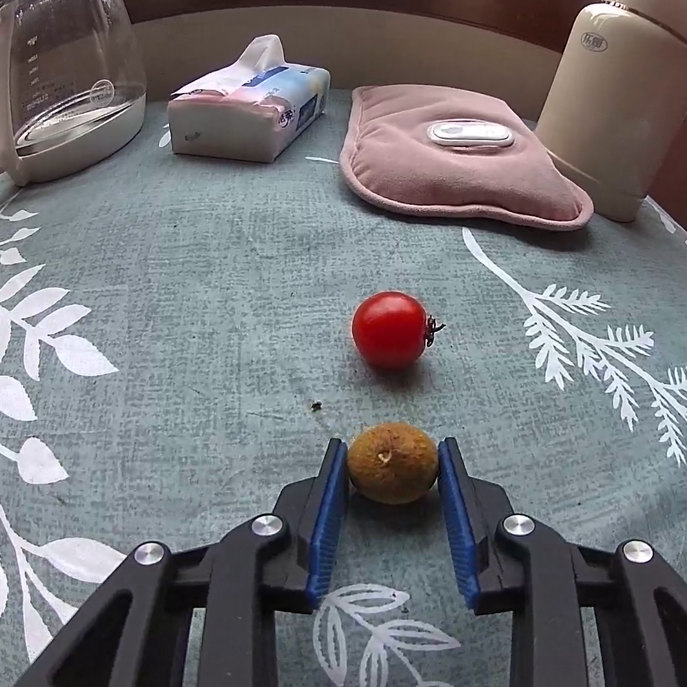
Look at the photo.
**Question:** A curtain drawn across the picture starting from the left side would cover which first, the small brown fruit at (392, 464) or the cream thermos at (629, 90)? Format: JSON
**Answer:** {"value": "the small brown fruit"}

**Question:** If the small brown fruit at (392, 464) and the tissue pack at (248, 103) were each laid flat in a case, which would need the longer case, the small brown fruit at (392, 464) or the tissue pack at (248, 103)? Format: JSON
**Answer:** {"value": "the tissue pack"}

**Question:** Reading the image from its right edge, does the cream thermos at (629, 90) come later than the tissue pack at (248, 103)? Format: JSON
**Answer:** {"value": "no"}

**Question:** Taking image rows numbered from the top, is the row of the small brown fruit at (392, 464) minus the row of the cream thermos at (629, 90) positive or negative? Format: JSON
**Answer:** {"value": "positive"}

**Question:** If the tissue pack at (248, 103) were pushed sideways until it fit snugly against the red tomato at (389, 329), which way would it travel in the photo, left or right? Format: JSON
**Answer:** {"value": "right"}

**Question:** Which of the tissue pack at (248, 103) or the red tomato at (389, 329) could the wrist camera touch with a longer straight move? Format: JSON
**Answer:** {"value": "the tissue pack"}

